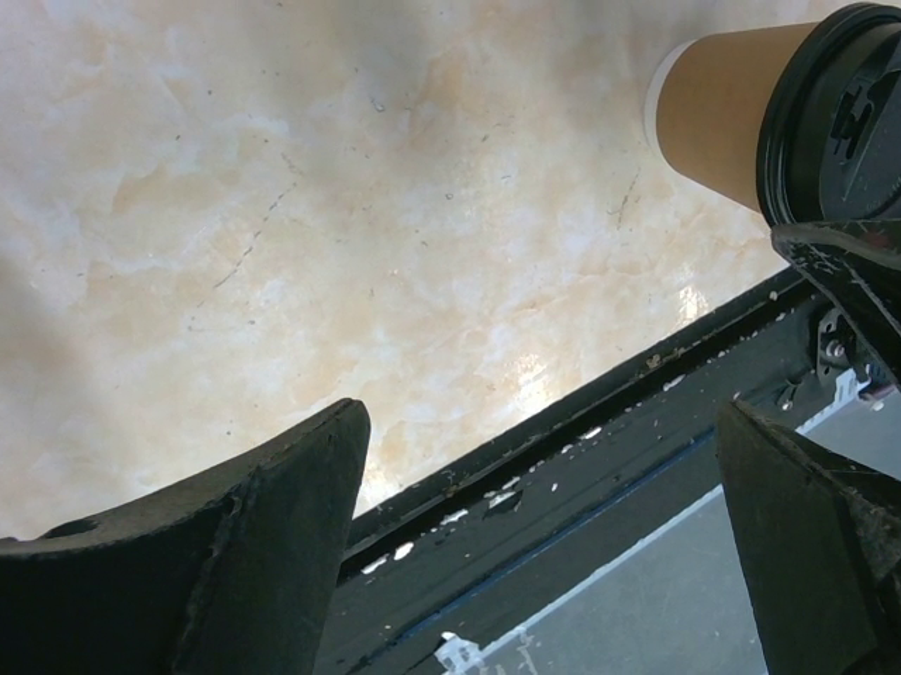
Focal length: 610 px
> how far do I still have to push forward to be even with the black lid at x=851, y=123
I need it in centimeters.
11.9 cm
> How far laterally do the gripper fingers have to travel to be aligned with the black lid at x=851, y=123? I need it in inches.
4.4 in right
